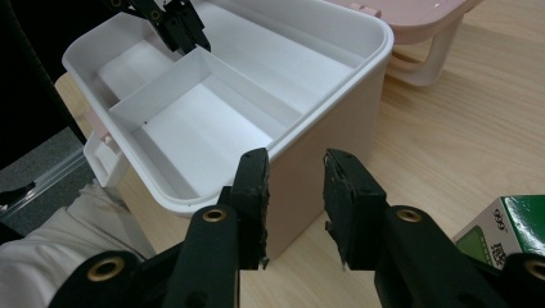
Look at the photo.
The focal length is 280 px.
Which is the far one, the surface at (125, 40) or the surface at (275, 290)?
The surface at (125, 40)
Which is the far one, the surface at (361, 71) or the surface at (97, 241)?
The surface at (97, 241)
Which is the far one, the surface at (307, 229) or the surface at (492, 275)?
The surface at (307, 229)
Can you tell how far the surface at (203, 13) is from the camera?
0.265 meters
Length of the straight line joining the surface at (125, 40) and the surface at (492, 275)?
0.296 meters
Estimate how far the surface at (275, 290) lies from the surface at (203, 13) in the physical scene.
0.255 meters
